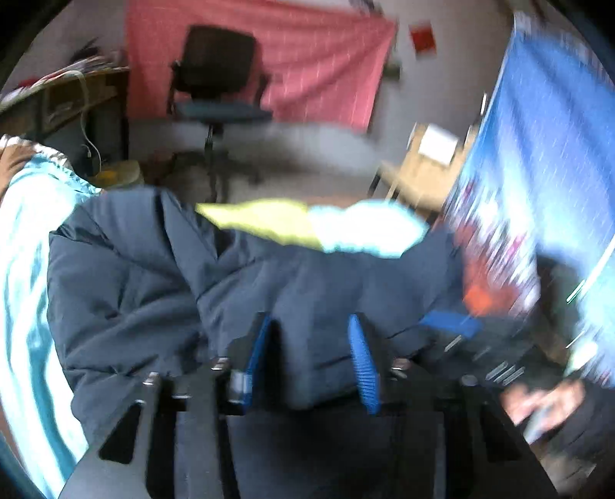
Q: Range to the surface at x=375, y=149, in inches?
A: 78.2
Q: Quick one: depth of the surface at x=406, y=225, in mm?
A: 482
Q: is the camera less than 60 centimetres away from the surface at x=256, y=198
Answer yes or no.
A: no
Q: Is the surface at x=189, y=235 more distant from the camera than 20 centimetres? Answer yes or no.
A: no
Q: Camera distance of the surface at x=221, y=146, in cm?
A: 149.4
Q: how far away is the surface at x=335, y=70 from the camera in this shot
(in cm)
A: 132.9
